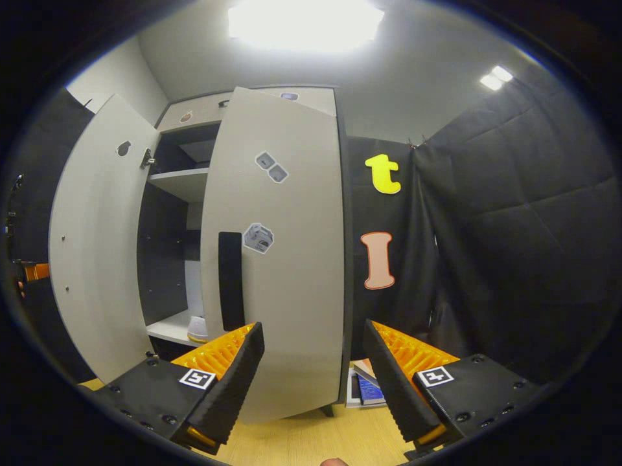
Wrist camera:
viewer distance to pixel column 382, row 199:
1.076 meters.
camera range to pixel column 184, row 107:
0.421 meters.
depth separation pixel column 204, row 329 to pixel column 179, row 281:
0.203 meters.
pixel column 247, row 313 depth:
0.324 meters.
